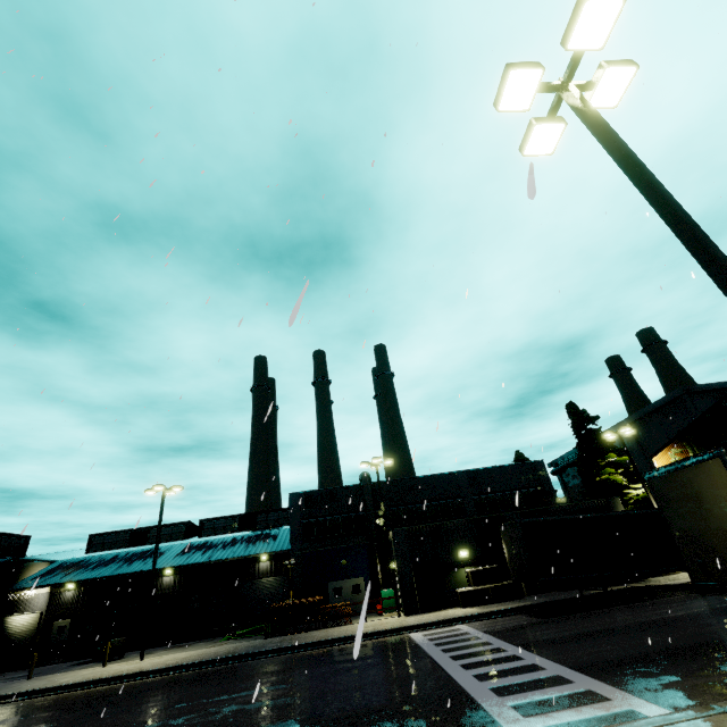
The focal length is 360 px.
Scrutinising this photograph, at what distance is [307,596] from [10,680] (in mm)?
18835

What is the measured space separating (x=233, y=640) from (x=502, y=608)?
18.9 meters

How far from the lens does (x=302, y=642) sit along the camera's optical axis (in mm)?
18875

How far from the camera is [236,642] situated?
24.3 meters

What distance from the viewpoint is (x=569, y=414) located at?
34312 mm

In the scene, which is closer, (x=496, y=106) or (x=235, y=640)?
(x=496, y=106)

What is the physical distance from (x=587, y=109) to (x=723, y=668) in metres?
11.9

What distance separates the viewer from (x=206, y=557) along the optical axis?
33031mm

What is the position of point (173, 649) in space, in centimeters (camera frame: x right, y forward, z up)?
(-1362, 2602, -2045)

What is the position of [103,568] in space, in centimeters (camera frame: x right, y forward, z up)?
(-2363, 3309, -1867)

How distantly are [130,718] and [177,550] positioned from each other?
91.9 ft

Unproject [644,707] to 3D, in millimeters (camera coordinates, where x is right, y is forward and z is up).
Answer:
(5281, 6828, -6455)

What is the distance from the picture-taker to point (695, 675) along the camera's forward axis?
7.90 meters

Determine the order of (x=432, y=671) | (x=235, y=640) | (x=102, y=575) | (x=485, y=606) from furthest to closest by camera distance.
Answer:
(x=102, y=575), (x=235, y=640), (x=485, y=606), (x=432, y=671)

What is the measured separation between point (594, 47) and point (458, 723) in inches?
507

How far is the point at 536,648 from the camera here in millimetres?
12023

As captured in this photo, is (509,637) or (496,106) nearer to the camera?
(496,106)

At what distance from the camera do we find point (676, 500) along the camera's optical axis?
31.4ft

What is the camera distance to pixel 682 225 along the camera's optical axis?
4.71m

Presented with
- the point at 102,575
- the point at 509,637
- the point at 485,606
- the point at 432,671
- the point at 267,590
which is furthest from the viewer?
the point at 267,590

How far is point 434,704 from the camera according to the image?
8531 millimetres

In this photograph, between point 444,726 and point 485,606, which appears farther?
point 485,606

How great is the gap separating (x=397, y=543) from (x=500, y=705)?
17460 mm
